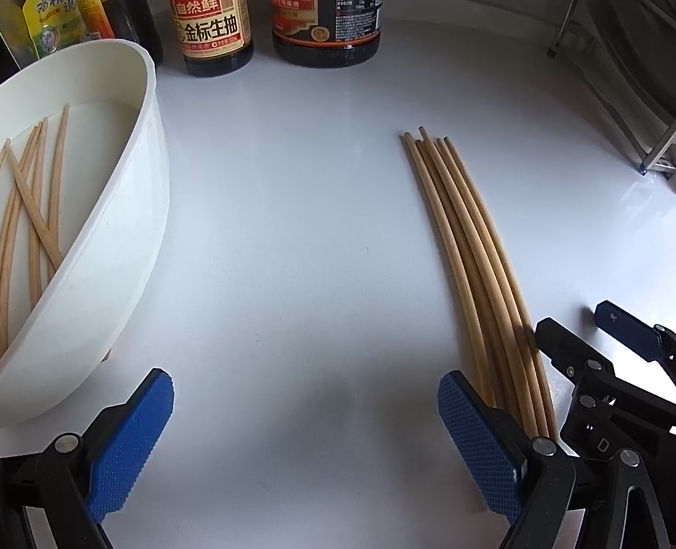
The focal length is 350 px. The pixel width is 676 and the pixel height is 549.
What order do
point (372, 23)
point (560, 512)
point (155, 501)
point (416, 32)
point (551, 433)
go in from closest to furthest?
1. point (560, 512)
2. point (155, 501)
3. point (551, 433)
4. point (372, 23)
5. point (416, 32)

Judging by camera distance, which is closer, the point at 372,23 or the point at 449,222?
the point at 449,222

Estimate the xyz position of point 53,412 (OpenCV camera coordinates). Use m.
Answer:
(-0.159, 0.080, 0.135)

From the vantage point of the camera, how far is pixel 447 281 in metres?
0.184

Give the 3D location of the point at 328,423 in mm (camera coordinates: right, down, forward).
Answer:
(-3, 69, 150)

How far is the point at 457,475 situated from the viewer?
141 mm

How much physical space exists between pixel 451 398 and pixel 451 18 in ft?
1.418

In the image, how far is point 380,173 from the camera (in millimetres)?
214

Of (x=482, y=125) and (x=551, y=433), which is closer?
(x=551, y=433)

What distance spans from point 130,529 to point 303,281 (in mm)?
164

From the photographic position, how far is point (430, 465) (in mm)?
143

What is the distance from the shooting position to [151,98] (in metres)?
0.125

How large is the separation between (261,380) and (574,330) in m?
0.184

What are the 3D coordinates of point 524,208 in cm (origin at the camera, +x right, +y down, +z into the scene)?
(12.9, -4.5, 21.1)

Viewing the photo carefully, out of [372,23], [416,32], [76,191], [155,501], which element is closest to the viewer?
[155,501]

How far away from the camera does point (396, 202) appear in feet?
0.671

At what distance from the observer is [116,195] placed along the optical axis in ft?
0.348

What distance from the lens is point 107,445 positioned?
63 mm

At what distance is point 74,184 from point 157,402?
0.171m

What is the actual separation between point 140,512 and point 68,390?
0.071 meters

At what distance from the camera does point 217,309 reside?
17.0 centimetres

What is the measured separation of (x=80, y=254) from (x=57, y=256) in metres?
0.084

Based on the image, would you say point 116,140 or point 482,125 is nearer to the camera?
point 116,140
